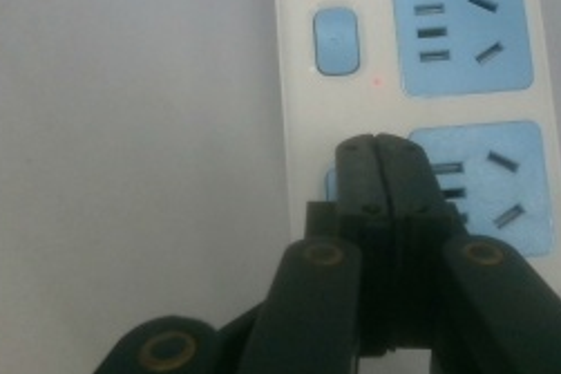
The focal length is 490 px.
- If you scatter-plot the objects' pixel coordinates on matplotlib's default y-up axes without inverting them, which of the matching switch or the lowest socket is plotted lower?
- the matching switch
- If your eyes travel up the frame, which of the lowest socket or the matching switch is the final one they meet?
- the matching switch
- After rotating the image 180 degrees, does the lowest socket appear to the left of the matching switch?
- yes
- From the viewpoint of someone looking back toward the camera, is the matching switch right of the lowest socket?
- yes
